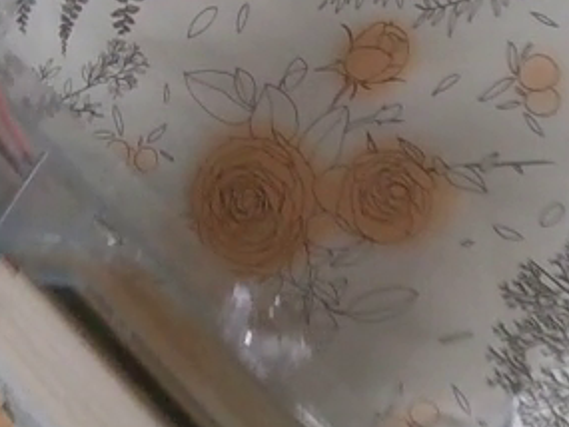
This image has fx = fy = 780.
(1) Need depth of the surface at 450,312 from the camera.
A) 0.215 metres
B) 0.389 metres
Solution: A
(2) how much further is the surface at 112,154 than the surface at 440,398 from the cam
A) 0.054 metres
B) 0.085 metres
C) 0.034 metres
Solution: C
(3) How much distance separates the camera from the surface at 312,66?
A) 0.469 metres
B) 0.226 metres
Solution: B
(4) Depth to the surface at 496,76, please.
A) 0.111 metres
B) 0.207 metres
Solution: B
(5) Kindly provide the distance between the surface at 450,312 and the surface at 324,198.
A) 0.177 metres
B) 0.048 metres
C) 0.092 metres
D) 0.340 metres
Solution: B
